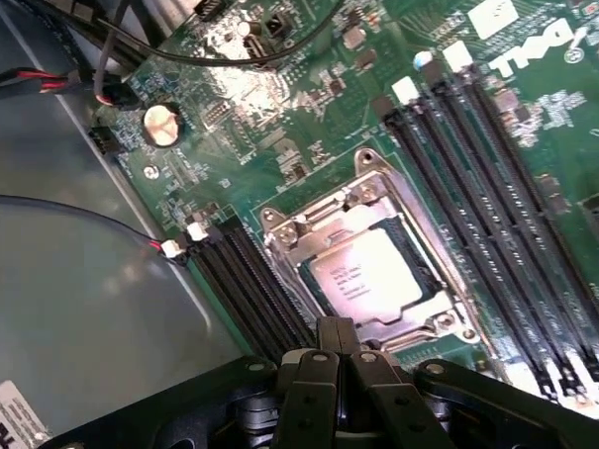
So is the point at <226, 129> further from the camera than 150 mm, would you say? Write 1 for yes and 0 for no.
1

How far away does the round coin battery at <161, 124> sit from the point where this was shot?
~195 mm

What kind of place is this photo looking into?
It looks into an open metal computer case with a green circuit board inside.

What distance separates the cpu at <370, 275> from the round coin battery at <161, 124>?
~126 mm

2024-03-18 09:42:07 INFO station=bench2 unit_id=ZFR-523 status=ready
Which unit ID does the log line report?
The log line reports the unit ID ZFR-523.

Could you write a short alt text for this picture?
A black robotic gripper hovers over a processor socket on a green Dell motherboard.

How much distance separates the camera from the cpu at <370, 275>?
~180 mm

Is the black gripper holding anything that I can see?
Nothing that can be seen

